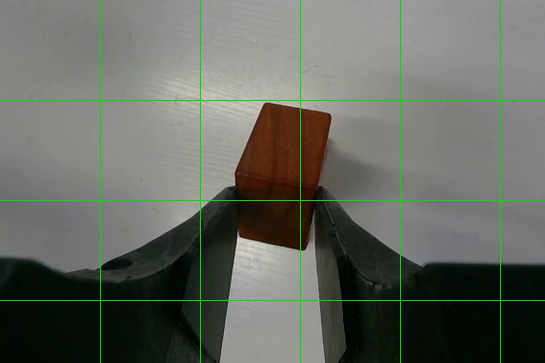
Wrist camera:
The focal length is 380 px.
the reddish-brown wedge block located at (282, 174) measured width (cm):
3
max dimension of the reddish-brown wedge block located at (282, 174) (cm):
6
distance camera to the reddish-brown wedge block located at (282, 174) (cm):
13
